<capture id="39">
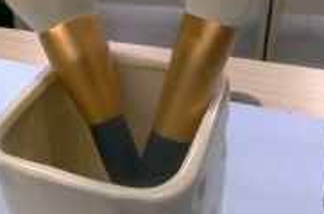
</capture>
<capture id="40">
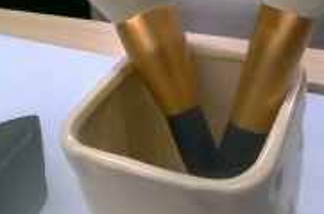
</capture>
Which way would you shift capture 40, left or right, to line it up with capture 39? left
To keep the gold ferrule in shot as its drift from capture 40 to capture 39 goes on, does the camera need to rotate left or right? left
